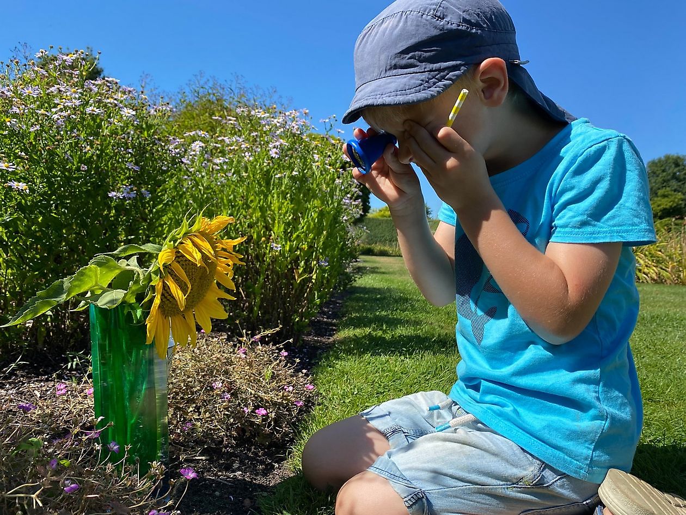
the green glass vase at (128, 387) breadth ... 9.3 centimetres
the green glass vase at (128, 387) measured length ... 20.6 centimetres
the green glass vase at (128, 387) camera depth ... 92.9 centimetres
